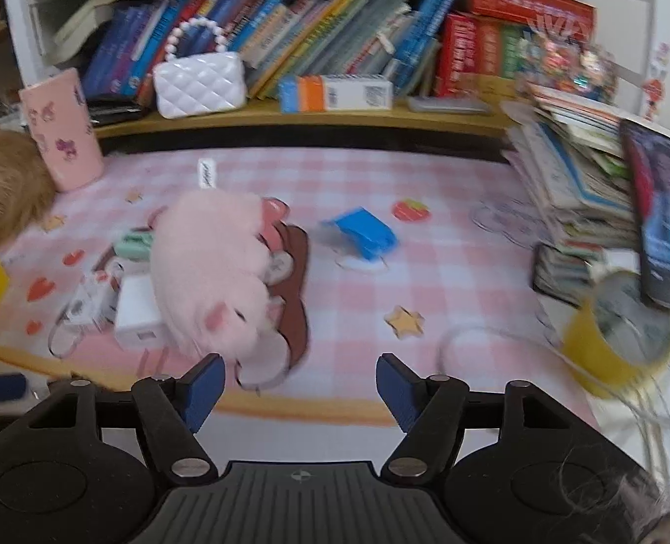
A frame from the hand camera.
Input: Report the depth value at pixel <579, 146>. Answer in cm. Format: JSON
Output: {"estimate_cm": 26.7}
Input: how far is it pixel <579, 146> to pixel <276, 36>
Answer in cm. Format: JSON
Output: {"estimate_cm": 40.8}
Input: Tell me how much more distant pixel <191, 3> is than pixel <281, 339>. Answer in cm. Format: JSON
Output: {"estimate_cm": 16.8}
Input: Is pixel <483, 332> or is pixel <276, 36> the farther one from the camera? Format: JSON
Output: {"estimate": "pixel <276, 36>"}
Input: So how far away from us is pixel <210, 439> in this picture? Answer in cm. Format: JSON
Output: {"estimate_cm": 18.3}
